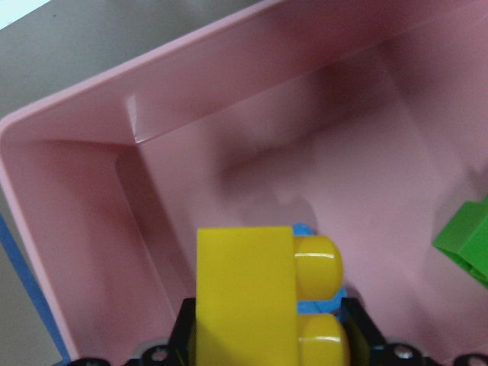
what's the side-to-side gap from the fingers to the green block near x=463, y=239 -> 11.9 cm to the right.
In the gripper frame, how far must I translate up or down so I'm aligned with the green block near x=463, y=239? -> 1.8 cm up.
